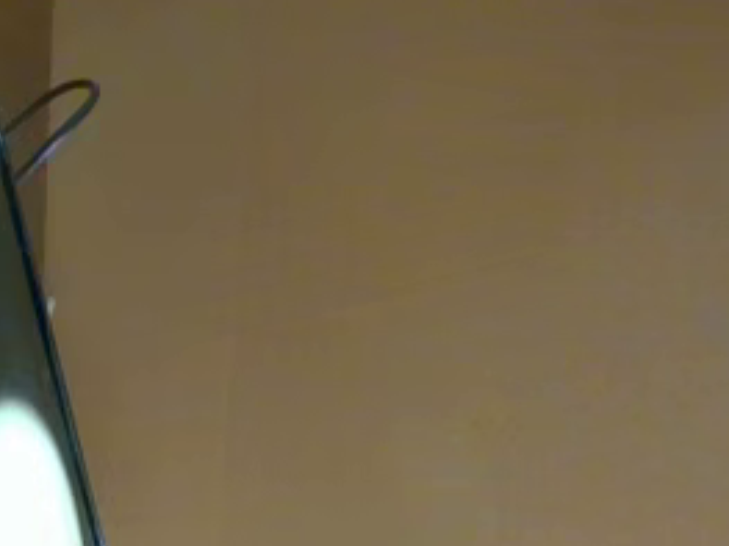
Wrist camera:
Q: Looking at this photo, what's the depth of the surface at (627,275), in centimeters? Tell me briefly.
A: Around 78.4 centimetres.
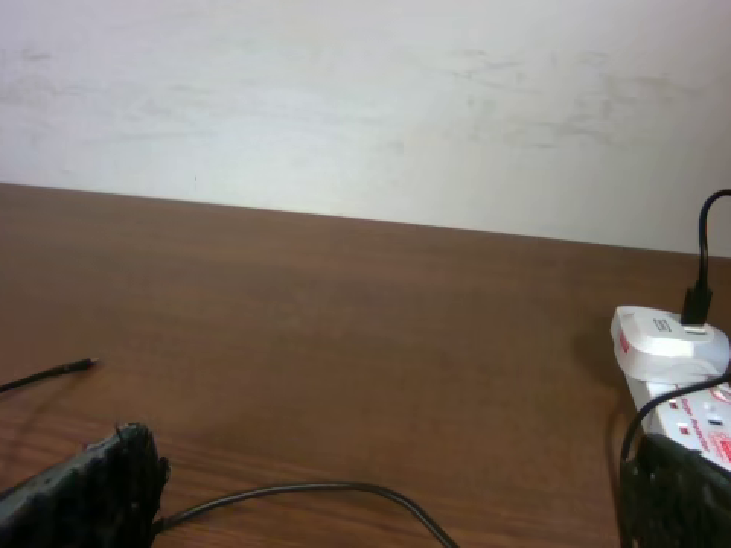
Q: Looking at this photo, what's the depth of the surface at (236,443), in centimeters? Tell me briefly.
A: Around 32.0 centimetres.
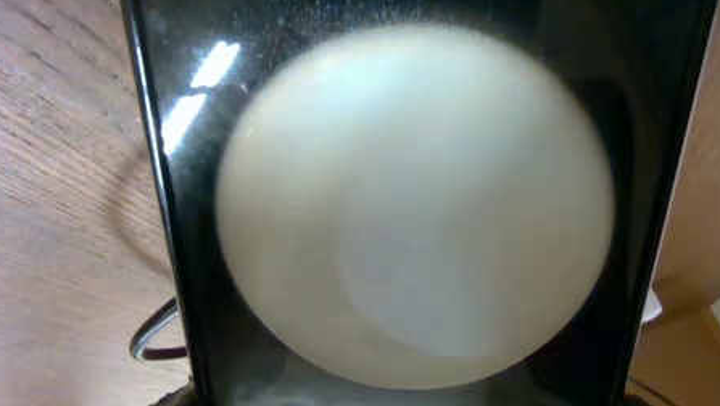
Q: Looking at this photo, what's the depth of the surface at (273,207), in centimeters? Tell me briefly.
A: Around 7.7 centimetres.
